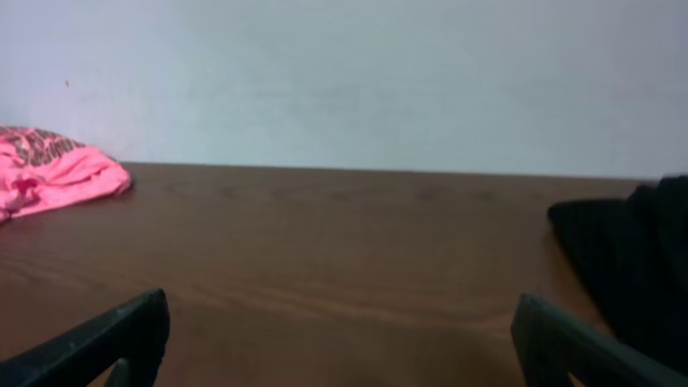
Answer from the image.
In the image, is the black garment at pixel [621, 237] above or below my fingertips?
above
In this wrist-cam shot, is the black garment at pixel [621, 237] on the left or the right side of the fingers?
right
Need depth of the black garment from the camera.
32.6 cm
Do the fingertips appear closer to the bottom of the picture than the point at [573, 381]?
no
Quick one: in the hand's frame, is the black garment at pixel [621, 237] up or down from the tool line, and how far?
10.3 cm down
